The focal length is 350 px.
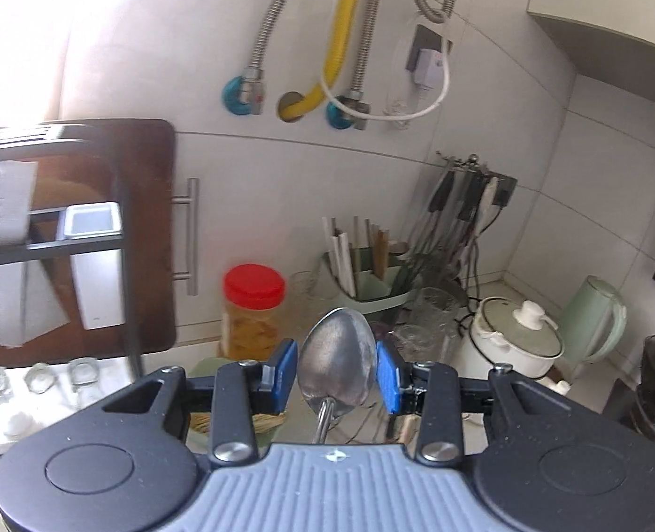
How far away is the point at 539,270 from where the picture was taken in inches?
40.53

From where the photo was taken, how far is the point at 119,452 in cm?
5.4

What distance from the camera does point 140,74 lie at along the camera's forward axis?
0.32m

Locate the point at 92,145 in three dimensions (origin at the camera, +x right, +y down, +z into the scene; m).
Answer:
(-0.170, -0.087, 0.202)

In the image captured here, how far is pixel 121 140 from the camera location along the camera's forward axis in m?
0.33

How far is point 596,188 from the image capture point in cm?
83.1

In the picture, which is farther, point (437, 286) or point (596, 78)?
point (596, 78)

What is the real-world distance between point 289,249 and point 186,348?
0.800 ft

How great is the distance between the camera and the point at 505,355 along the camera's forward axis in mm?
474

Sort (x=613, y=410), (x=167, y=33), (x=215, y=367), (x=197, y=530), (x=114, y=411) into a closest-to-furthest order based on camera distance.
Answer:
(x=197, y=530) → (x=114, y=411) → (x=167, y=33) → (x=215, y=367) → (x=613, y=410)

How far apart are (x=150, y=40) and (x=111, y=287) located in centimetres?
27.9

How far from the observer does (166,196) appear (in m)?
0.38

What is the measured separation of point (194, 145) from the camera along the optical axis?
40.3 cm

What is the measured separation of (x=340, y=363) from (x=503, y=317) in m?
0.48

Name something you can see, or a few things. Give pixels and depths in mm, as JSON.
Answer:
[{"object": "red-lidded jar", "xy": [254, 309], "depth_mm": 466}, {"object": "dull metal spoon", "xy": [338, 363], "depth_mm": 138}]

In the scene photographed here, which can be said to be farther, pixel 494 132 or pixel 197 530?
pixel 494 132

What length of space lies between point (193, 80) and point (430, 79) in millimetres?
367

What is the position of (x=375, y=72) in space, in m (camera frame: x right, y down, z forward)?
(0.073, -0.299, 0.481)
